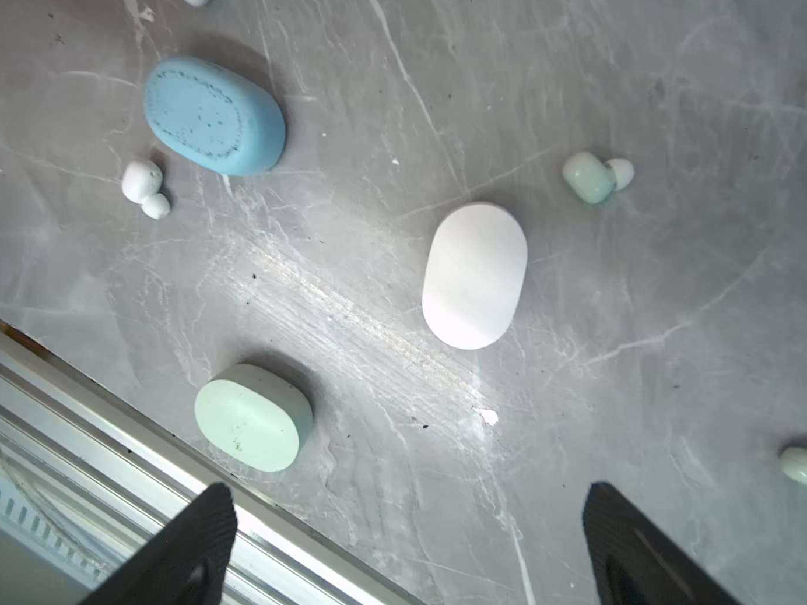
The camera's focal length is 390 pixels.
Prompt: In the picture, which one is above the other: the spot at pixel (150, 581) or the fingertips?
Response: the fingertips

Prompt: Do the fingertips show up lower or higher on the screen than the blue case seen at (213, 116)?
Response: lower

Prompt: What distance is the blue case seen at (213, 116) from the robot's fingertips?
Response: roughly 0.156 meters

